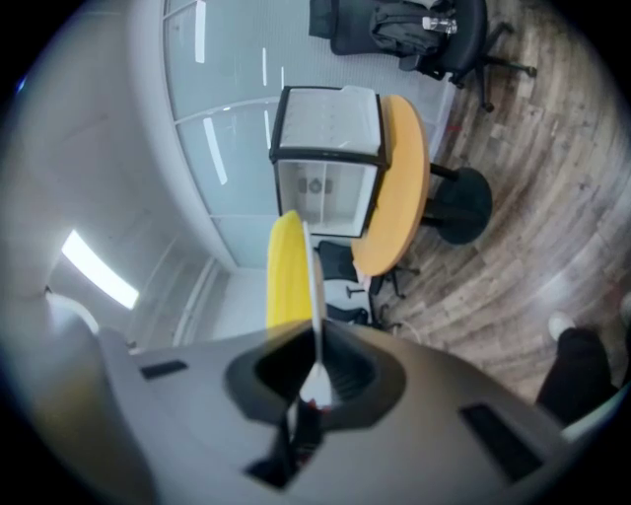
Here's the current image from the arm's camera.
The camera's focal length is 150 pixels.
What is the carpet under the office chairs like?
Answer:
No carpet; it's a wood-look floor.
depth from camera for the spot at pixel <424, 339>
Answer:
Roughly 101 cm
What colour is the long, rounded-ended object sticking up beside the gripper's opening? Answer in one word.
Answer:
Yellow
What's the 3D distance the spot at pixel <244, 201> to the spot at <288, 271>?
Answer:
Roughly 161 cm
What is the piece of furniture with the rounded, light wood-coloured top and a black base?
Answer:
It is a small table with a pedestal base.
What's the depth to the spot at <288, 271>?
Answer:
Roughly 13 cm
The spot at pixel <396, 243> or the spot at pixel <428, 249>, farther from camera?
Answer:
The spot at pixel <428, 249>
